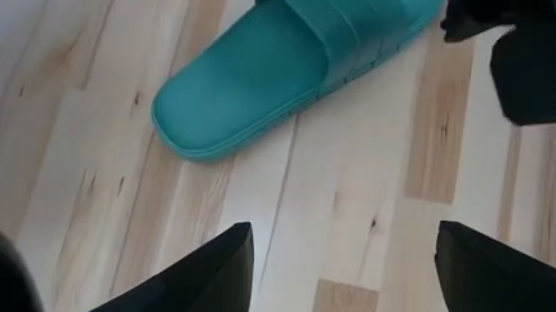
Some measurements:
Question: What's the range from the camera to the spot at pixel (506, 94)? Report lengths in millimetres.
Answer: 171 millimetres.

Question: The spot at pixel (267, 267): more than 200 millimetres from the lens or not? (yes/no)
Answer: Yes.

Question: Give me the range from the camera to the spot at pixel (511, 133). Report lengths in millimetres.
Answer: 313 millimetres.

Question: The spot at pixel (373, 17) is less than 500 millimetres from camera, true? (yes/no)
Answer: Yes.

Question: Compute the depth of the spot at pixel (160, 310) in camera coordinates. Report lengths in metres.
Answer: 0.062 metres.

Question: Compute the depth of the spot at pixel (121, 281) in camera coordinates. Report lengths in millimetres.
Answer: 348 millimetres.

